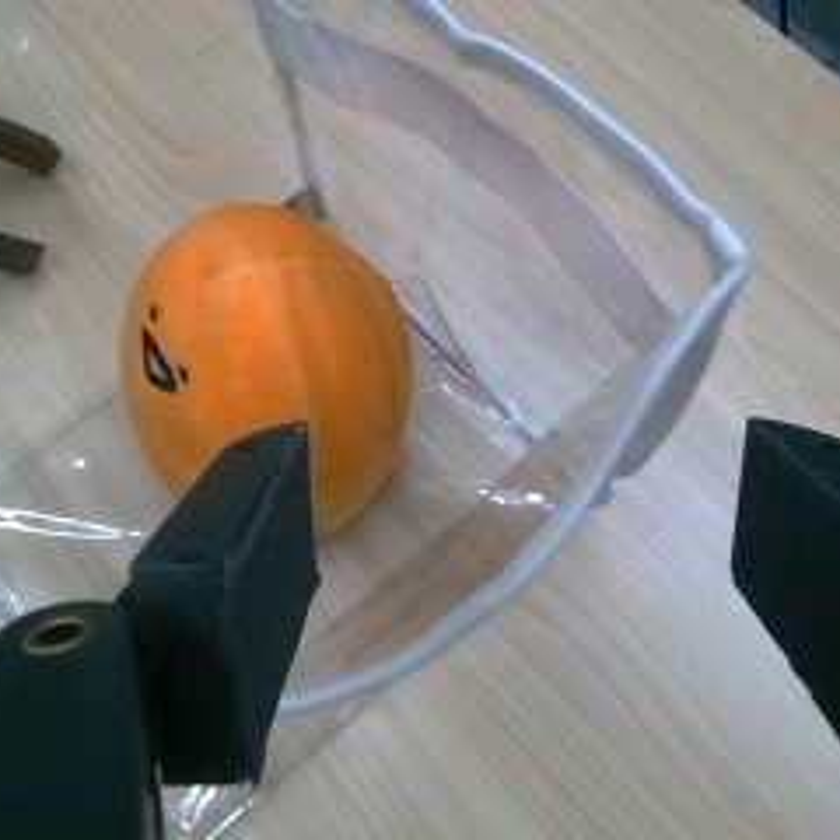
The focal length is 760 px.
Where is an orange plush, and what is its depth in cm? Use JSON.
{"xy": [264, 327], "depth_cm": 24.9}
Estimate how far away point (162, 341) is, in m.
0.260
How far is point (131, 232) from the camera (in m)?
0.414
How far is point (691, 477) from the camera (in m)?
0.373
